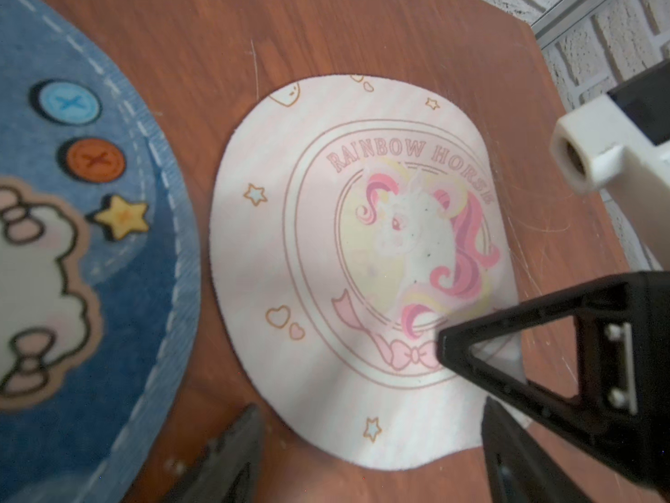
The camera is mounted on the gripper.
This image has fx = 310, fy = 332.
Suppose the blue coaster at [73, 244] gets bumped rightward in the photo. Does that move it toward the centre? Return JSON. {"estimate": "yes"}
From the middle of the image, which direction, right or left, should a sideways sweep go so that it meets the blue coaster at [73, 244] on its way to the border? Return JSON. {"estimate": "left"}
